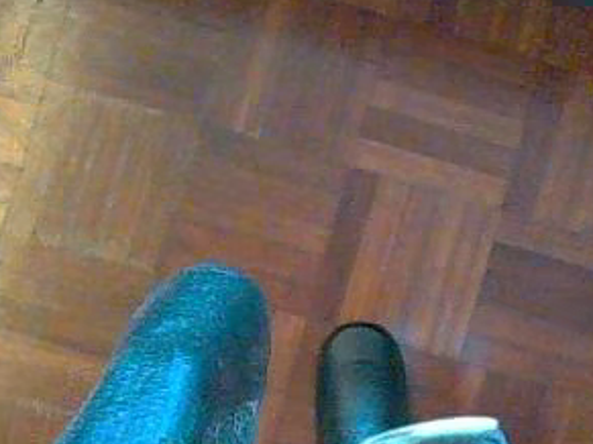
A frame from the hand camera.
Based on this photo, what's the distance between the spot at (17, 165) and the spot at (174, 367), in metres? 0.646m.
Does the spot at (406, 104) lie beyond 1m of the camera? No.
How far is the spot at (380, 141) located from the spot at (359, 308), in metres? 0.134m.
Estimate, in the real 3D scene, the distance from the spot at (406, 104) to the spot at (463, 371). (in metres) 0.217m.
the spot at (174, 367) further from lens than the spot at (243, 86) No.
